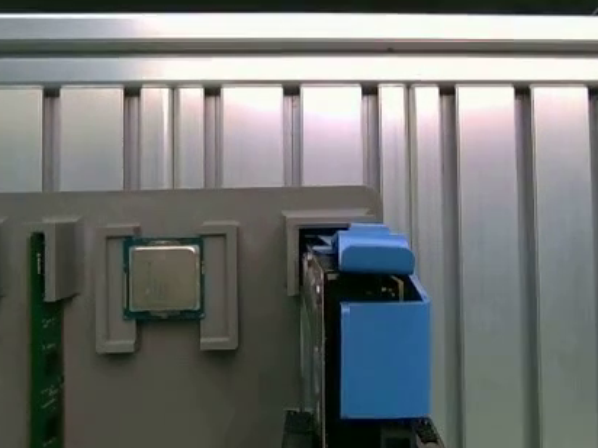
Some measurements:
- How much is the width of the small square chip?
- The small square chip has a width of 0.035 metres.
- depth from camera for the small square chip
- The small square chip lies at roughly 0.264 metres from the camera.
